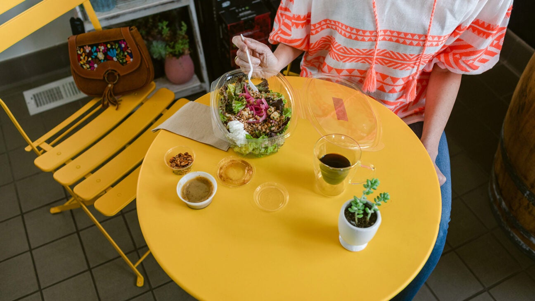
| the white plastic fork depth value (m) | 1.100 |
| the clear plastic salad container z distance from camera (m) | 1.047 |
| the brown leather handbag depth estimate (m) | 1.352 |
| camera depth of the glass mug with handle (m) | 1.002 |
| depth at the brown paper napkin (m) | 1.119 |
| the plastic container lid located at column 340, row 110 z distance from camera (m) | 1.151 |
